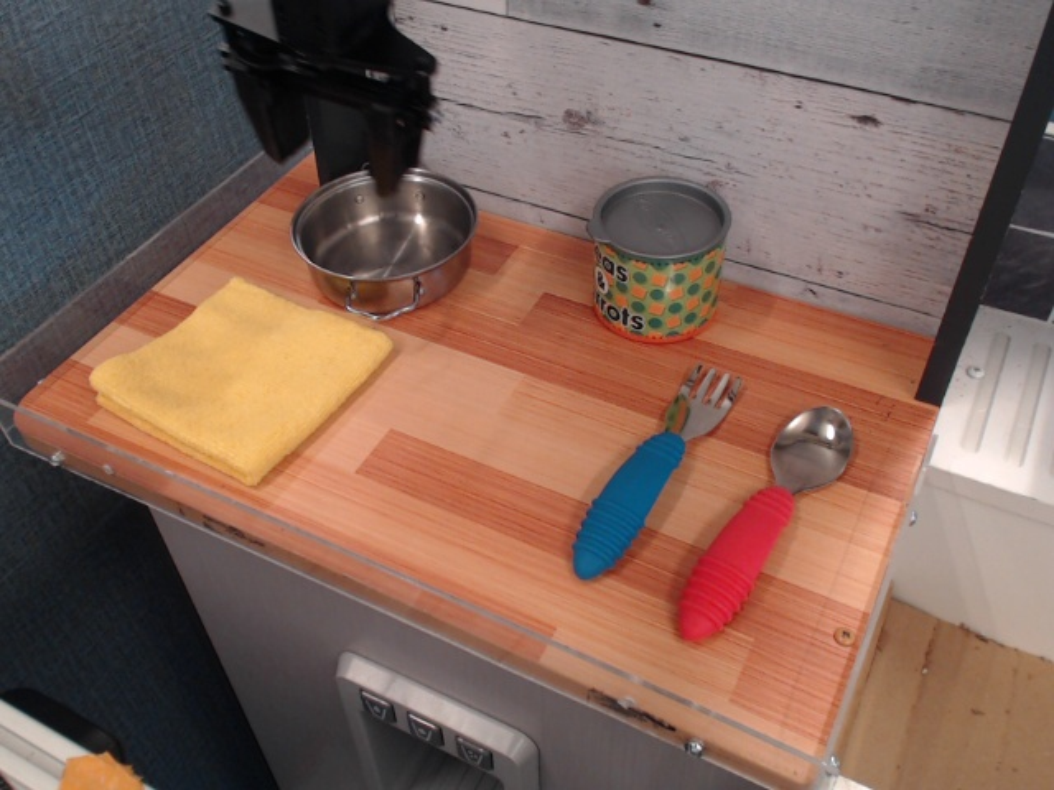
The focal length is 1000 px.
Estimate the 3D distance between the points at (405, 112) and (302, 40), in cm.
4.9
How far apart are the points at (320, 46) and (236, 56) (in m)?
0.05
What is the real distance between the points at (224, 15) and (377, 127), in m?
0.08
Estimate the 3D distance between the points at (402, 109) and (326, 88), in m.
0.04
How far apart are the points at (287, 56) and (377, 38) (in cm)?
4.8
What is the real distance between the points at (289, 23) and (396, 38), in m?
0.04
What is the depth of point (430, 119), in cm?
41.1
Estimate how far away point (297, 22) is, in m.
0.39
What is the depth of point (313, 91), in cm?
42.5
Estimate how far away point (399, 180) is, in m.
0.43
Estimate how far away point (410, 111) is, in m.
0.41
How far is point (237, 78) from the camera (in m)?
0.42
